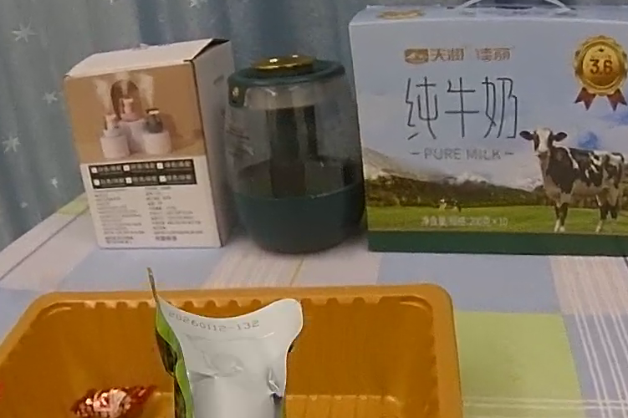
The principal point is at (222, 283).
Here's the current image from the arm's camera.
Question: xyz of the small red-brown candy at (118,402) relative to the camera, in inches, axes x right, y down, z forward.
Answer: (-2.8, 2.9, 15.3)

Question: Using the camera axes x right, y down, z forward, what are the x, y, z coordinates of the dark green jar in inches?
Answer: (2.0, -5.4, 20.3)

